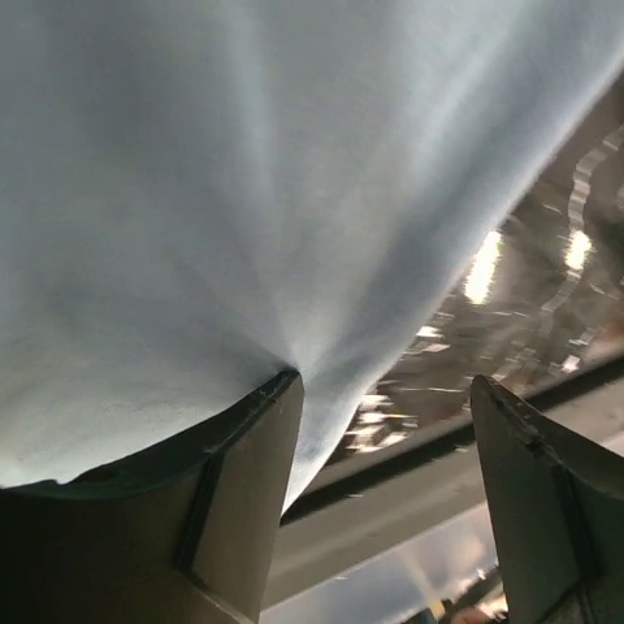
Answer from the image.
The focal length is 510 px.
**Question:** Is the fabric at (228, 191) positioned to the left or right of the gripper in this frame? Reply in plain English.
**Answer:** Left!

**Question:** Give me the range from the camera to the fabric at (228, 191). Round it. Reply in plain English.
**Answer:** About 0.10 m.

